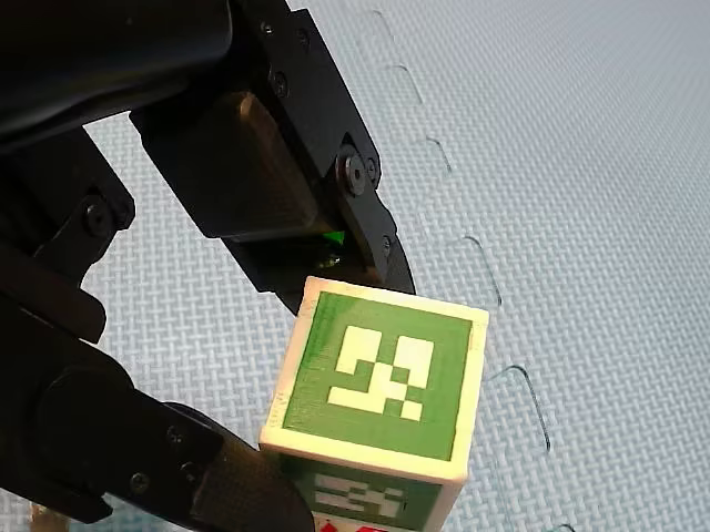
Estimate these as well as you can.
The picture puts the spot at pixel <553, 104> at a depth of 34.6 cm.
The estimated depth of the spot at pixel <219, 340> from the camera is 23.5 cm.
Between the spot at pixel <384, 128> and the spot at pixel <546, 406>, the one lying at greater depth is the spot at pixel <384, 128>.
